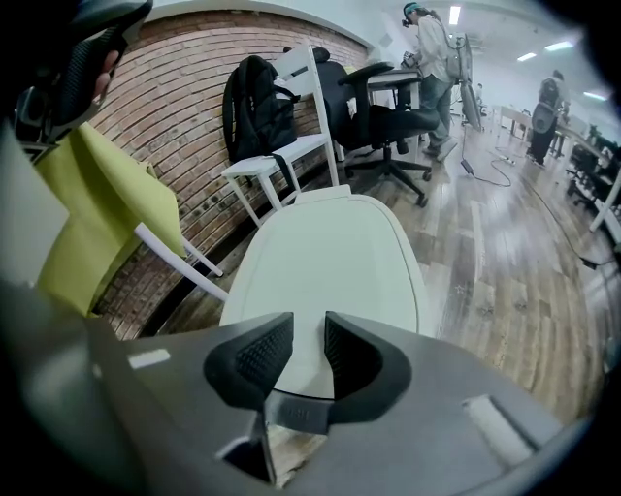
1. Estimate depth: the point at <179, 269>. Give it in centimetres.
About 30.1cm from the camera.
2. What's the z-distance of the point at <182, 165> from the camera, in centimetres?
Its depth is about 52.7cm.
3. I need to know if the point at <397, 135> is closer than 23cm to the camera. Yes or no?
no
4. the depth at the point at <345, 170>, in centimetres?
Looks like 107.2cm.
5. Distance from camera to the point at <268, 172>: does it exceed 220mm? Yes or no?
yes
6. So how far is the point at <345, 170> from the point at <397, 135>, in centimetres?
My estimate is 57.6cm.
